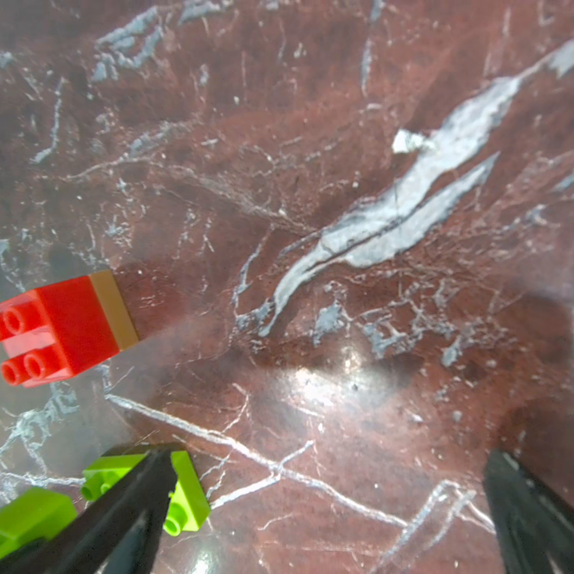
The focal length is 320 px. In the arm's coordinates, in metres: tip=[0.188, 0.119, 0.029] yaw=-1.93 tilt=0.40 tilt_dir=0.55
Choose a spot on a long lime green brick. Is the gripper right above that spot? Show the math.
Long lime green brick: at (38, 513)
Where the gripper would land: (348, 418)
Gap right in the image ≈ -0.120 m
Gap up in the image ≈ -0.045 m
Image right, in the arm's axes = (cos(yaw), sin(yaw)) = (cos(-1.93), sin(-1.93)) = (-0.352, -0.936)
Image up, in the arm's axes = (-sin(yaw), cos(yaw)) = (0.936, -0.352)
Move = gap right × image right + gap up × image up = -0.120 × (-0.352, -0.936) + (-0.045) × (0.936, -0.352) = (0.000, 0.128) m
New position = tip + move = (0.188, 0.119) + (0.000, 0.128) = (0.188, 0.247) m
Length of the move = √(0.000² + 0.128²) = 0.128 m
Lined up (within 0.02 m)? 0.128 ≥ 0.02, so no
